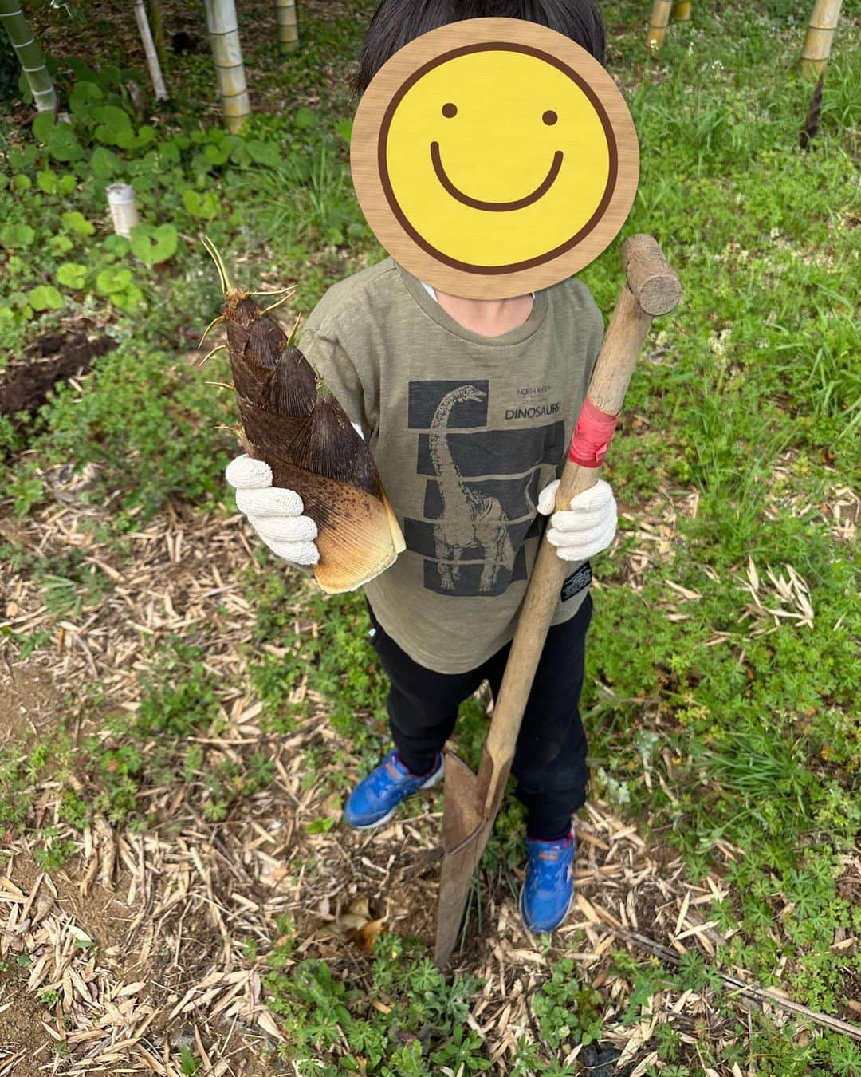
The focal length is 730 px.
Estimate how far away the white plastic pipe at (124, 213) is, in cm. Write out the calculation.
Edge pixels: (117, 182), (128, 238)
Actual size ≈ 30.8 cm
Size in the image = √((128 - 117)² + (238 - 182)²) = 57 px
Depth = focal length · actual size / size in the image = 730 · 30.8 / 57 = 394.5 cm
